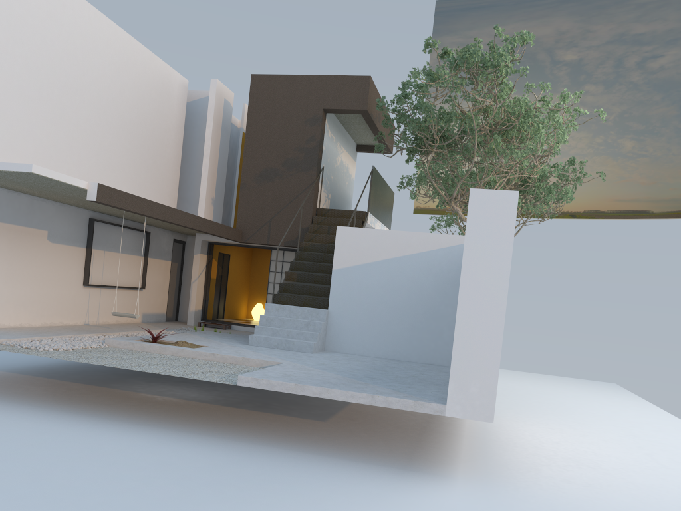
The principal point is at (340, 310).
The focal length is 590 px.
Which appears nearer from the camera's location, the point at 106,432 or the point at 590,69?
the point at 106,432

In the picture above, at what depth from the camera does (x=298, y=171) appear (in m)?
12.9

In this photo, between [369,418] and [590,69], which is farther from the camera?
[590,69]

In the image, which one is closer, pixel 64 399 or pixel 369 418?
pixel 64 399

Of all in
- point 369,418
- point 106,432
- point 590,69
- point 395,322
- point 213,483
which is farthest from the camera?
point 590,69

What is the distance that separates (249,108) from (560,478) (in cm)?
1024

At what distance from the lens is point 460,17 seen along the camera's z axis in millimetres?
24022

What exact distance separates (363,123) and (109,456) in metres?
10.7

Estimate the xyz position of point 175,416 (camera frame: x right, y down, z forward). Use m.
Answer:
(-2.12, 1.36, 7.58)

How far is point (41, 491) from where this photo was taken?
4603mm

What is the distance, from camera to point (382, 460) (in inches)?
256

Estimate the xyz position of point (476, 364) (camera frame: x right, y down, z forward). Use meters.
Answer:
(1.39, 0.55, 6.01)

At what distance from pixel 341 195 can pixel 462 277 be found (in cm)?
953

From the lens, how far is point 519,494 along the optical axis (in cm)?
579

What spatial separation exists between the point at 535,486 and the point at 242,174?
959 centimetres

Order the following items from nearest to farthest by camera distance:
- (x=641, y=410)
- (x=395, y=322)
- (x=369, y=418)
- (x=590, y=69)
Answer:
(x=369, y=418) → (x=395, y=322) → (x=641, y=410) → (x=590, y=69)

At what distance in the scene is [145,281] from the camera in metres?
13.0

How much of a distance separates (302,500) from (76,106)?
28.7 feet

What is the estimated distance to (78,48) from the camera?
1034 centimetres

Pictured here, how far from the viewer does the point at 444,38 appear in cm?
2426

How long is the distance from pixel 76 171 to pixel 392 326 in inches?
250

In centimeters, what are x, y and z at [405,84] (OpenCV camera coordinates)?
(106, -370, 957)

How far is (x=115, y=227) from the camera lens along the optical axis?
11875 mm
